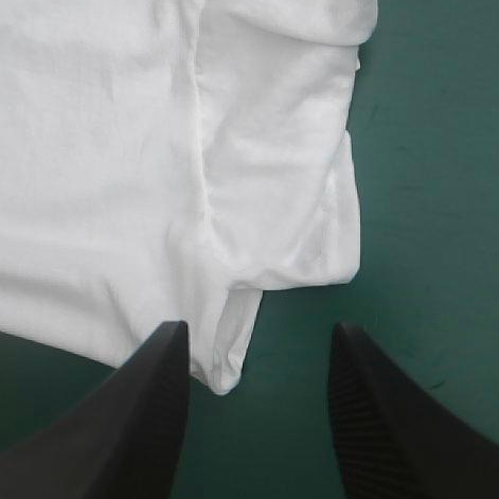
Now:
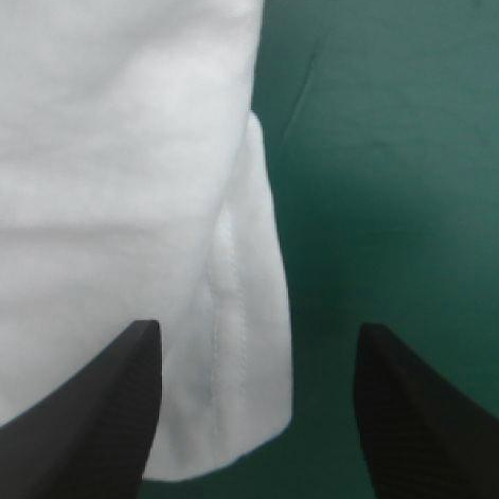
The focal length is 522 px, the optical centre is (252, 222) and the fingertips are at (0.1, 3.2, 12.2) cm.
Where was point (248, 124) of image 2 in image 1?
[344, 133]
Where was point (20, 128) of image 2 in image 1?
[260, 123]
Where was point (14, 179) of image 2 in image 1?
[253, 144]
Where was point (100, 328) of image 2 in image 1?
[274, 215]
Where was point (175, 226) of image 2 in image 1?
[311, 167]
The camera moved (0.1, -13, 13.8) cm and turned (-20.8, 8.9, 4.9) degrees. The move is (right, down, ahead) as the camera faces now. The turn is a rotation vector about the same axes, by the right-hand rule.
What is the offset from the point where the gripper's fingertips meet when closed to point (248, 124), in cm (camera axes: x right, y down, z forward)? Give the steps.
Match in image 1: (344, 133)
Lens distortion: small
Without the rotation = (344, 133) rotated by (20.8, -8.9, -4.9) degrees = (251, -87)
Disparity in y = -87 - 124 = -211 px
Pixels from centre = -87 - 222 = -309 px
Depth = (focal length * move down - pixels from centre * move ahead) / disparity = (522 * (-13) - (-309) * 13.8) / (-211) = (-6786 - (-4264.2)) / (-211) = -2521.8 / (-211) = 12.0 cm
Right of the camera = (x - centre x) * depth / focal length = (248 - 252) * 12.0 / 522 = -0.1 cm
Down from the camera = (y - centre y) * depth / focal length = (124 - 222) * 12.0 / 522 = -2.3 cm
Offset = (right, down, depth) - fingertips = (-0.1, -2.3, 12.0) - (0.1, 3.2, 12.2) = (-0.2, -5.5, -0.2) cm
Would the fingertips close on that exact spot? no
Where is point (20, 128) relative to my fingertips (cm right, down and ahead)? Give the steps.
Match in image 1: (260, 123)
Lens distortion: small
Without the rotation = (260, 123) rotated by (20.8, -8.9, -4.9) degrees = (153, -98)
Disparity in y = -98 - 128 = -226 px
Pixels from centre = -98 - 222 = -320 px
Depth = (focal length * move down - pixels from centre * move ahead) / disparity = (522 * (-13) - (-320) * 13.8) / (-226) = (-6786 - (-4416)) / (-226) = -2370 / (-226) = 10.5 cm
Right of the camera = (x - centre x) * depth / focal length = (20 - 252) * 10.5 / 522 = -4.7 cm
Down from the camera = (y - centre y) * depth / focal length = (128 - 222) * 10.5 / 522 = -1.9 cm
Offset = (right, down, depth) - fingertips = (-4.7, -1.9, 10.5) - (0.1, 3.2, 12.2) = (-4.8, -5.1, -1.7) cm
Would the fingertips close on that exact spot? no
